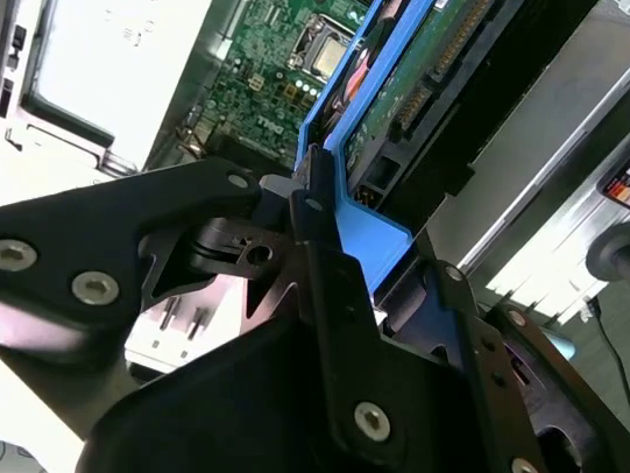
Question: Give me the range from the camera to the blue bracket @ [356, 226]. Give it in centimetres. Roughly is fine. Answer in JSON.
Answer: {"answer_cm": 13}

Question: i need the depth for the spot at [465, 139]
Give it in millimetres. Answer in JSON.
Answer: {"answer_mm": 123}

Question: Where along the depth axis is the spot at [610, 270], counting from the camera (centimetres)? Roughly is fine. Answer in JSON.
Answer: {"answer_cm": 53}

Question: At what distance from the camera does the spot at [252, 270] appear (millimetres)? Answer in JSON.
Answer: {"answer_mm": 109}

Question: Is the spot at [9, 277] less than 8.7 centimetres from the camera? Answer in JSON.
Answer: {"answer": true}

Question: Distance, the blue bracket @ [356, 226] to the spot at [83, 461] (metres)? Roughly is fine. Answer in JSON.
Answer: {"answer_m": 0.09}

